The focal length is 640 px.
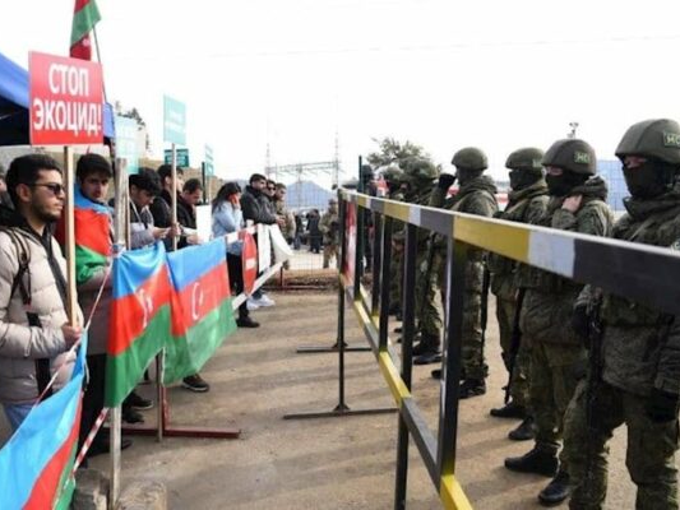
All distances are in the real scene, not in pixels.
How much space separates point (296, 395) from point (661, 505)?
3370 millimetres

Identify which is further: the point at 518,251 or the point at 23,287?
the point at 23,287

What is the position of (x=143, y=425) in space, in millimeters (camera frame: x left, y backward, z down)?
(1479, -4789, 1282)

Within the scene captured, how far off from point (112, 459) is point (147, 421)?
1.68 m

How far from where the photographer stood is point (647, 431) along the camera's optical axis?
271cm

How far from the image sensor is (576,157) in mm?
3887

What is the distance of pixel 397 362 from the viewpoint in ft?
11.1

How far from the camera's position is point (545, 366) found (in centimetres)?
397

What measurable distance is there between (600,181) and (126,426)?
367 centimetres

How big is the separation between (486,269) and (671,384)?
9.41ft

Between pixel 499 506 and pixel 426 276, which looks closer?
pixel 499 506

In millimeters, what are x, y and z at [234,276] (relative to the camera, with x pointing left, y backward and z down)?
(1237, -7444, 246)

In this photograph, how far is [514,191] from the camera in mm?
4949

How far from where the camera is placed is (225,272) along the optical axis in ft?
18.1

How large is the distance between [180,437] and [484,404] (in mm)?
2444

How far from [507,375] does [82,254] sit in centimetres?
401

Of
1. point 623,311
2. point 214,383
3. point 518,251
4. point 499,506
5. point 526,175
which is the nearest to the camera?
point 518,251

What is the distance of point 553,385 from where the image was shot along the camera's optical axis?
12.9 feet

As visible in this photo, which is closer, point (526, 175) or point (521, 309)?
point (521, 309)

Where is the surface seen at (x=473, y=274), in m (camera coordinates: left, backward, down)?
(-1.18, -5.65, 0.17)

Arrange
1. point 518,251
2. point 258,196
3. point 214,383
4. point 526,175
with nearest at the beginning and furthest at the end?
point 518,251, point 526,175, point 214,383, point 258,196

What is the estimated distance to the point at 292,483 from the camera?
395cm

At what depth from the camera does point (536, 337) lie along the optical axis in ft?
12.4
